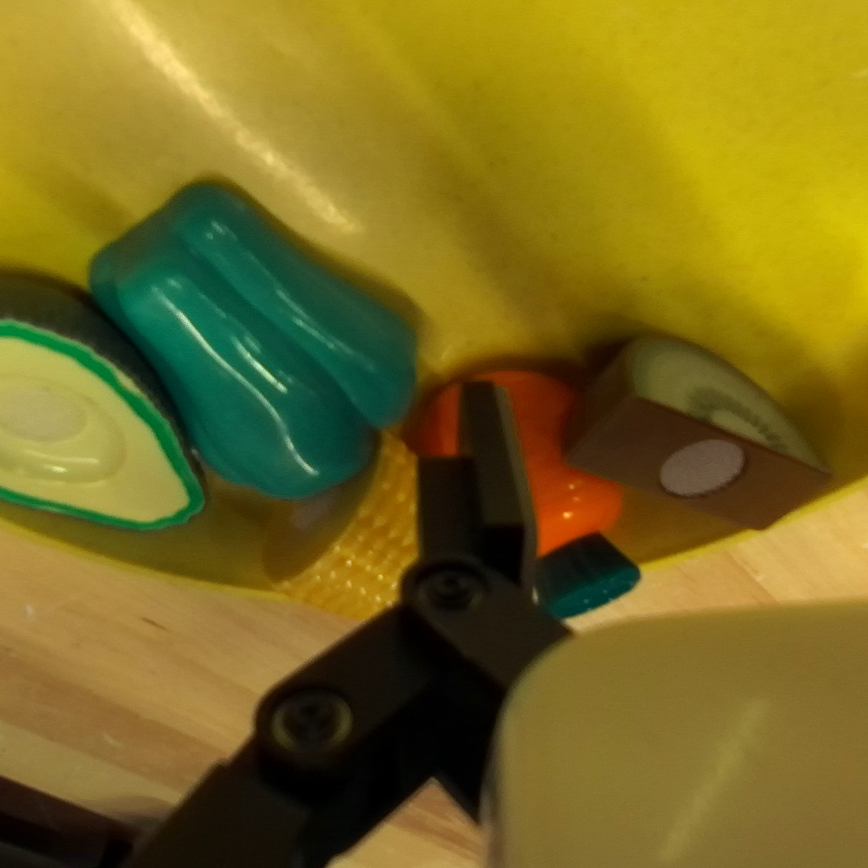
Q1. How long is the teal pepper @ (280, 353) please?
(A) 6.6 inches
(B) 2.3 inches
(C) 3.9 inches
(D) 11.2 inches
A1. (B) 2.3 inches

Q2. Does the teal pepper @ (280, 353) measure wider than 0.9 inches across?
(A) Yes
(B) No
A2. (A) Yes

